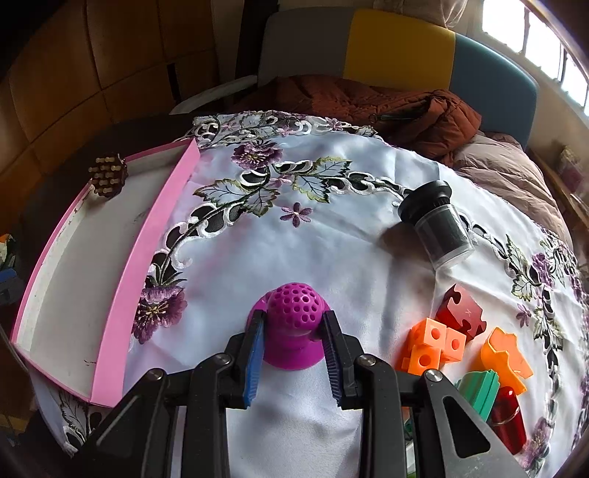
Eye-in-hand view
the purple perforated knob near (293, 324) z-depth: 105 mm
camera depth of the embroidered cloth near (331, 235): 186 mm
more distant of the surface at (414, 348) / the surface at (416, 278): The surface at (416, 278)
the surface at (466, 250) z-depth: 140 mm
